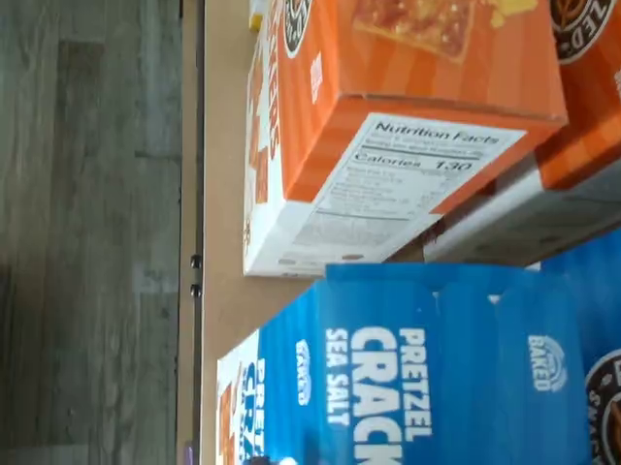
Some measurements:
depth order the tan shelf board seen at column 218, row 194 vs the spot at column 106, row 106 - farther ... the spot at column 106, row 106
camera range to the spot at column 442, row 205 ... 23.6 cm
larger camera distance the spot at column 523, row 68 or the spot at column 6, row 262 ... the spot at column 6, row 262
